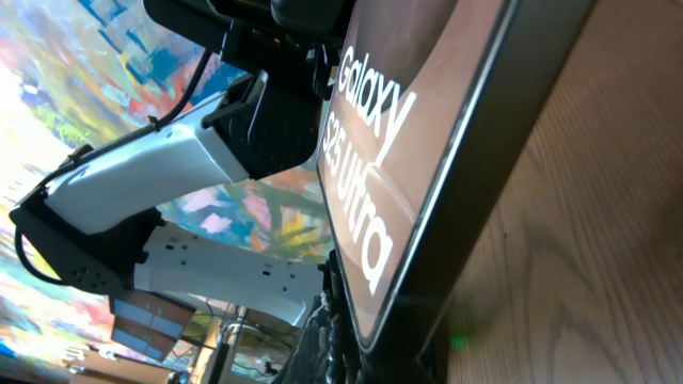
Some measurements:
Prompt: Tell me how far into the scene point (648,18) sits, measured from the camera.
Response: 365 millimeters

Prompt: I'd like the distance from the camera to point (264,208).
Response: 1256 millimeters

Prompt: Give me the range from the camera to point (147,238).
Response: 355 millimeters

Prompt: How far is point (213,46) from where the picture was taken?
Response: 211 millimeters

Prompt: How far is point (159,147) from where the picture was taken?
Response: 242 millimeters

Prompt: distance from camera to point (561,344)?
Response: 306 millimeters

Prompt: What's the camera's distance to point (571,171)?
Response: 372 millimeters

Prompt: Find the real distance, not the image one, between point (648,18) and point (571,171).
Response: 179 millimeters

